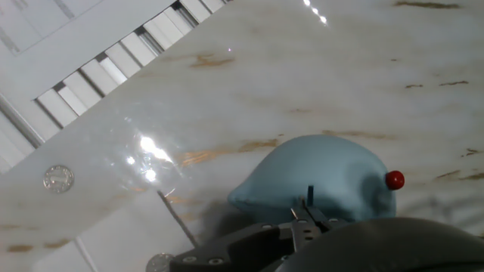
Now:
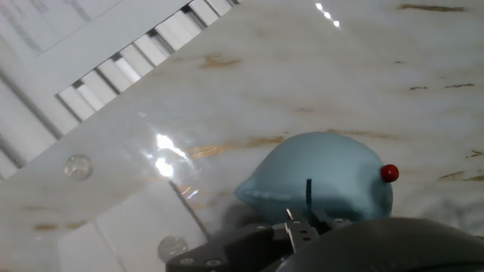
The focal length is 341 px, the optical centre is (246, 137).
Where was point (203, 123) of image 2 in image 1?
[193, 127]
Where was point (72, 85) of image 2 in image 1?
[53, 87]
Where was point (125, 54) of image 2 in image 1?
[111, 53]
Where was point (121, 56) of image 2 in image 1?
[106, 55]
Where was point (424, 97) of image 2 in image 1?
[421, 96]
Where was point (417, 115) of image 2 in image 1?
[413, 114]
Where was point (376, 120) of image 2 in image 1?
[373, 121]
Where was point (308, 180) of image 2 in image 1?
[310, 186]
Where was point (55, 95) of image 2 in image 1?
[34, 99]
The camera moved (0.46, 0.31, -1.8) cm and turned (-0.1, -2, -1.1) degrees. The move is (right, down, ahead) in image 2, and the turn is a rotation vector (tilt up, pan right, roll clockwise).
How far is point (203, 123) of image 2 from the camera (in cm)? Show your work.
Same point in image 1: (193, 127)
Lens distortion: small
With the camera's turn undone = (193, 127) rotated by (0.1, 2, 1.1) degrees = (205, 126)
Shift in y = 126 - 123 = 3 px, too small to triangulate
Estimated depth ≈ 35.3 cm
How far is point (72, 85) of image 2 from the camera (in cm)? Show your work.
Same point in image 1: (53, 87)
Lens distortion: small
With the camera's turn undone = (53, 87) rotated by (0.1, 2, 1.1) degrees = (69, 84)
Shift in x = 69 - 72 = -3 px, too small to triangulate
Estimated depth ≈ 34.0 cm
